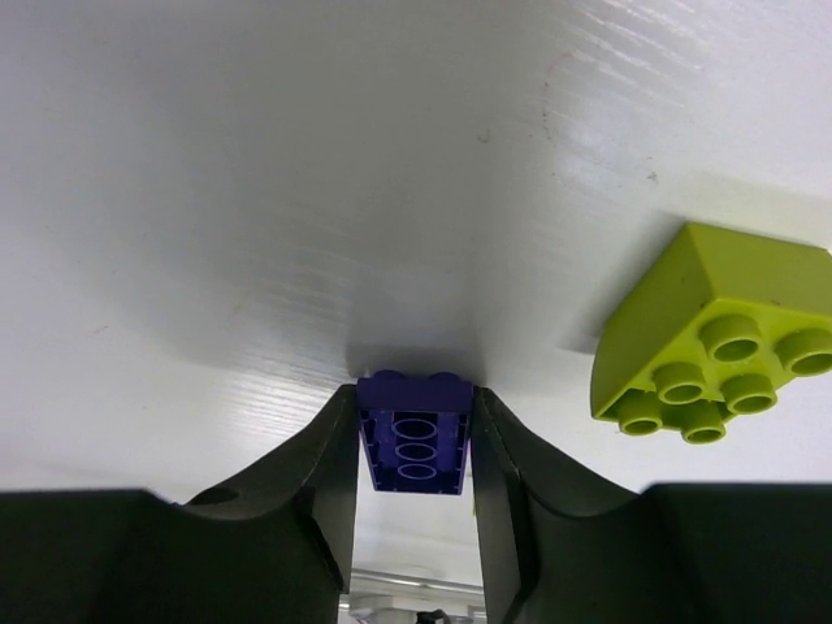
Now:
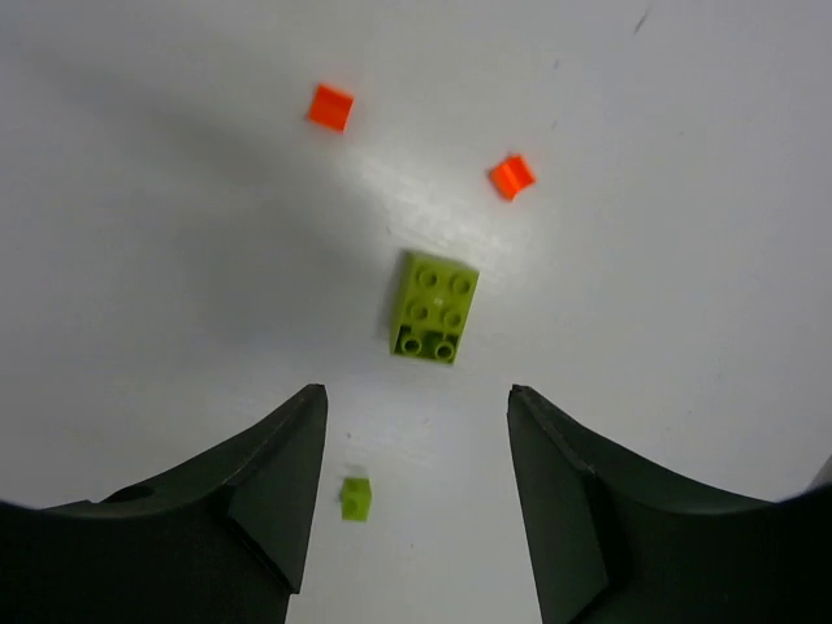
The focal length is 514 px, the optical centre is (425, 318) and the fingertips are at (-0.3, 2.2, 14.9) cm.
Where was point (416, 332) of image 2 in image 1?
[659, 408]
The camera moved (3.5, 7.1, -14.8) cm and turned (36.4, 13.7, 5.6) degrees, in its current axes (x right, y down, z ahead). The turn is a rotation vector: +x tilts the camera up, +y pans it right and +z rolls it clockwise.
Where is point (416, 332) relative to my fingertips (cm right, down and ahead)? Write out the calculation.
In image 1: (659, 408)
Lens distortion: small
Without the rotation = (659, 408) rotated by (-36.4, -13.7, -5.6) degrees = (606, 792)
Parallax in y = 792 - 332 = 460 px
Pixels from centre = 792 - 318 = 474 px
Depth = (focal length * move down - pixels from centre * move ahead) / parallax = (514 * 7.1 - 474 * (-14.8)) / 460 = (3649.4 - (-7015.2)) / 460 = 10664.6 / 460 = 23.2 cm
Right of the camera = (x - centre x) * depth / focal length = (416 - 425) * 23.2 / 514 = -0.4 cm
Down from the camera = (y - centre y) * depth / focal length = (332 - 318) * 23.2 / 514 = 0.6 cm
From the fingertips = (right, down, depth) - fingertips = (-0.4, 0.6, 23.2) - (-0.3, 2.2, 14.9) = (-0.1, -1.6, 8.3) cm
Between the fingers? no
